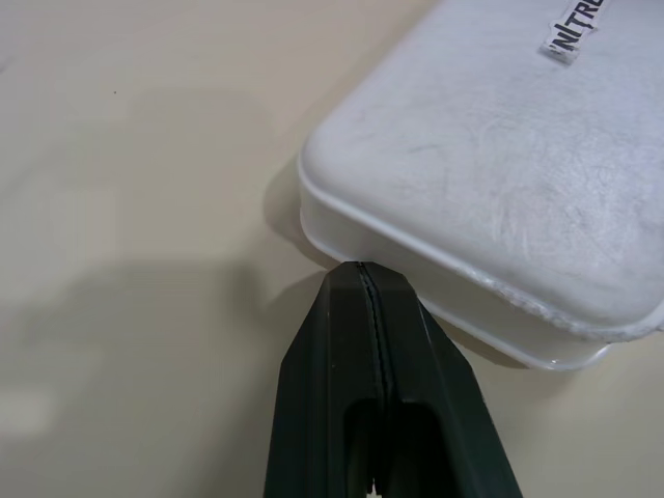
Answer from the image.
Give the depth of the surface at (x=514, y=68) relative to the camera. I need it in centimeters.
10.3 cm.
distance the surface at (x=591, y=355) and the surface at (x=274, y=183)
I need it in centimeters.
9.0 cm.
Find how much deeper the surface at (x=274, y=183) is than the surface at (x=391, y=103) in this image. I need it in centimeters.
2.2 cm.
What is the Euclidean distance between the surface at (x=571, y=80) and the surface at (x=479, y=361), in centimeters?
7.4 cm.
how far apart the surface at (x=514, y=68) and the surface at (x=391, y=103)
I need it in centimeters.
3.4 cm.
Tell me the distance from the viewpoint to the surface at (x=479, y=361). I need it in centimeters.
10.1 cm.
What is the distance between the camera and the surface at (x=444, y=174), in centimeters?
8.5 cm.
How far away does the surface at (x=571, y=80) sit from the point where this was shot, in centimeters?
10.1 cm.
